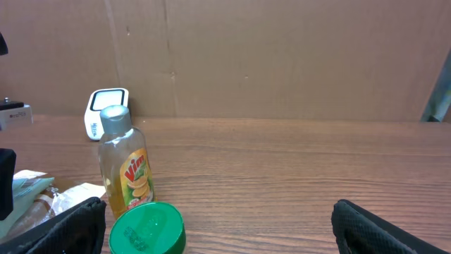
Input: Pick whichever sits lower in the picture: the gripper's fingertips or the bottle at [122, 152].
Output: The gripper's fingertips
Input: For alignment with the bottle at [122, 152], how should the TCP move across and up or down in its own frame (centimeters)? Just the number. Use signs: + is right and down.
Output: (-11.6, 6.5)
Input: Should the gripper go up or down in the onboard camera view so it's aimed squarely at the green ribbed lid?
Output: down
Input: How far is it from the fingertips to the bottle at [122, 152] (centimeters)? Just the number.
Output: 20.3
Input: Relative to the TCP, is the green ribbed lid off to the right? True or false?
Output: False
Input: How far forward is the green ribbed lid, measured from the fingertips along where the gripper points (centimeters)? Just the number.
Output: 7.6
